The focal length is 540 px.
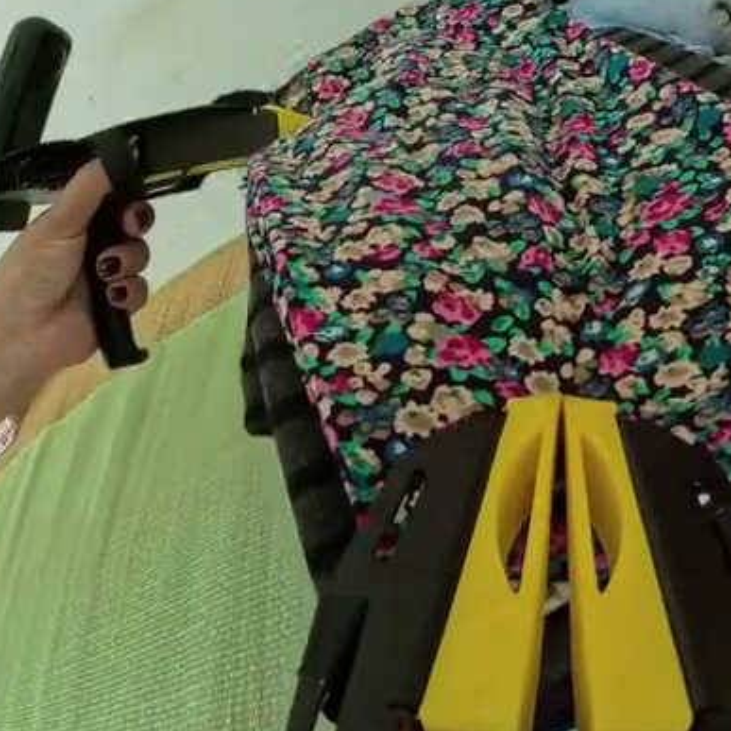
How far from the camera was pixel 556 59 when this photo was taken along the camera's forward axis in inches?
10.60

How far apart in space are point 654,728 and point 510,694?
19 mm

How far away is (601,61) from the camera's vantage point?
247 millimetres

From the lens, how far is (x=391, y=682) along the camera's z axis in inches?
2.48

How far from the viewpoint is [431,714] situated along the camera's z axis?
2.29 inches

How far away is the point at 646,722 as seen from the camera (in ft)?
0.16

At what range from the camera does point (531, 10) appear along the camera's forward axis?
286 millimetres

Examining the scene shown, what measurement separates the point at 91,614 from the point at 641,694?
597 millimetres

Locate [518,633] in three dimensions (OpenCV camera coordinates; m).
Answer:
(0.019, 0.036, 0.065)

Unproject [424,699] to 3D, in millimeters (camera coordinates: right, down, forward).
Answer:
(5, 42, 60)

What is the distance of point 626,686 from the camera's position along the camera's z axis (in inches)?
2.11

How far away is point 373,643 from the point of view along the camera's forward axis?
68mm

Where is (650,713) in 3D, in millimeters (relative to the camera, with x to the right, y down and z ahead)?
(32, 43, 49)

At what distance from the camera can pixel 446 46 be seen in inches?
11.88
